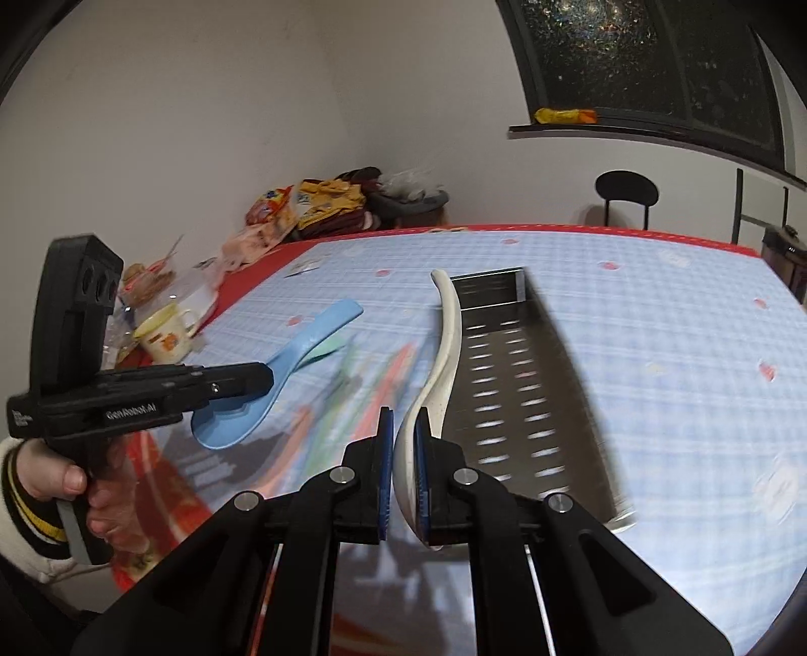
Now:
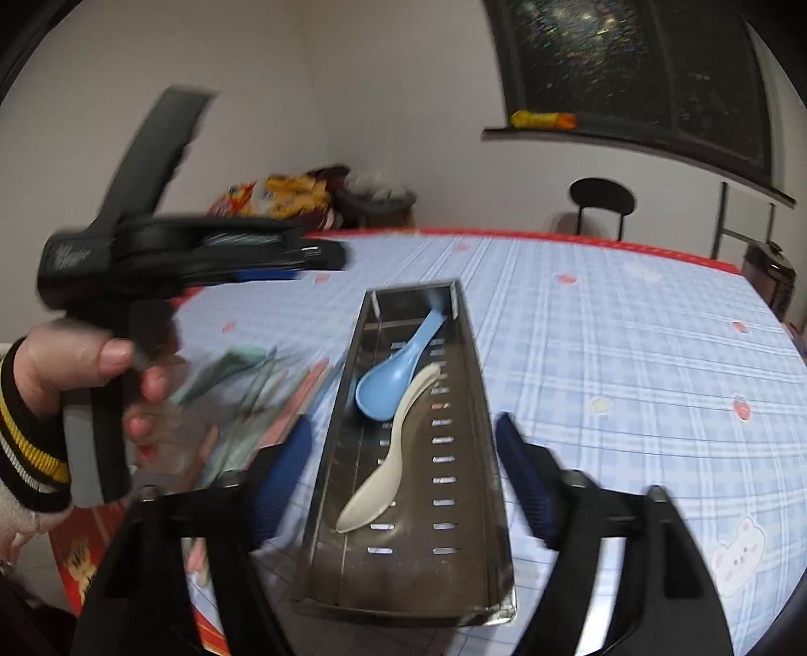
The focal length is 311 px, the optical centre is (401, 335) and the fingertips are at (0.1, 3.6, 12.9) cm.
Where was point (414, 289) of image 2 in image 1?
[485, 276]
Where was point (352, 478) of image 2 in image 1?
[466, 441]
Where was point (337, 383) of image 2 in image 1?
[425, 362]
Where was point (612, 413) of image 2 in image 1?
[664, 374]
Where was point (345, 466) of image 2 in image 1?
[461, 431]
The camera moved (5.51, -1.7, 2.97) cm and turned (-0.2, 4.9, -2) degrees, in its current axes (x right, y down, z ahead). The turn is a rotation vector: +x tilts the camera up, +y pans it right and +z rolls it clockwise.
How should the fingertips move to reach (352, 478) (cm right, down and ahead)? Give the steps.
Same point in image 1: (466, 441)
Lens distortion: too large to triangulate
Depth ~ 18.3 cm
Right of the camera ~ -3.1 cm
Down from the camera ~ 9.2 cm
Offset = (right, down, depth) - fingertips = (-3.1, 9.2, 18.3) - (0.1, 3.6, 12.9) = (-3.2, 5.6, 5.4) cm
Between the fingers? no
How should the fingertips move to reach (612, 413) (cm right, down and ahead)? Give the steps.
Same point in image 1: (664, 374)
Lens distortion: noticeable, but triangulation still works here
Corrected for the turn = (664, 374) rotated by (0.2, -4.9, 2) degrees = (620, 379)
Parallax in y = 379 - 413 = -34 px
Pixels from centre = 379 - 335 = 44 px
Depth = (focal length * move down - pixels from centre * move ahead) / parallax = (311 * (-1.7) - 44 * 2.97) / (-34) = (-528.7 - 130.68) / (-34) = -659.38 / (-34) = 19.4 cm
Right of the camera ~ 16.2 cm
Down from the camera ~ 6.0 cm
Offset = (right, down, depth) - fingertips = (16.2, 6.0, 19.4) - (0.1, 3.6, 12.9) = (16.1, 2.4, 6.5) cm
Between the fingers? no
